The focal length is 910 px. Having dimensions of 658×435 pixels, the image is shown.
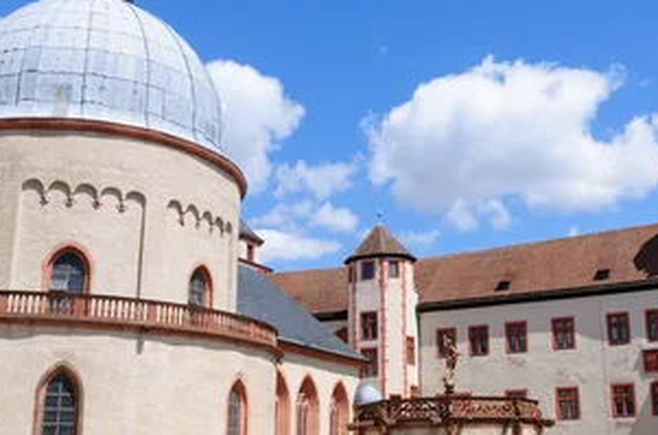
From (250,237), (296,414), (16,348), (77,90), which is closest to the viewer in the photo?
(16,348)

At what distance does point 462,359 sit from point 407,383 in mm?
3862

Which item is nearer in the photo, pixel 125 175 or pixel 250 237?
pixel 125 175

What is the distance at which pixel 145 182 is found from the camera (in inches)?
1210

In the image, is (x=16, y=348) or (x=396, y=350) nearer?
(x=16, y=348)

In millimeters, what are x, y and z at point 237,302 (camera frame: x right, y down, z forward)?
(-3847, 3587, 38649)

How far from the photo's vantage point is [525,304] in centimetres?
5135

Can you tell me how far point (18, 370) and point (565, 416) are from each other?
31544mm

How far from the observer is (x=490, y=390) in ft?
167

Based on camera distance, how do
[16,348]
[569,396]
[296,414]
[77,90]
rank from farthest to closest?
[569,396] > [296,414] > [77,90] > [16,348]

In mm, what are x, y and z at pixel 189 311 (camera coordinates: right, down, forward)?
(-4423, 2977, 29192)

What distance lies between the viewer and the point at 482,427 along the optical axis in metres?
30.4

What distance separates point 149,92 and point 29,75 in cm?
404

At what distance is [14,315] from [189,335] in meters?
5.22

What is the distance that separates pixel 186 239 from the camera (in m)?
31.8

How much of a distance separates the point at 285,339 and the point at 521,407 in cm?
1149

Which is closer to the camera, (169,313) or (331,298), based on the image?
(169,313)

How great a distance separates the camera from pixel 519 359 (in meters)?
50.7

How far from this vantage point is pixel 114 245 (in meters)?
30.1

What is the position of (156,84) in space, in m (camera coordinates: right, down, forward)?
(-6.20, -4.82, 32.91)

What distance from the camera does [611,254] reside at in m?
51.8

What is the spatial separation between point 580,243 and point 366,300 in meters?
13.8

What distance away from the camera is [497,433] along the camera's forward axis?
99.6 ft
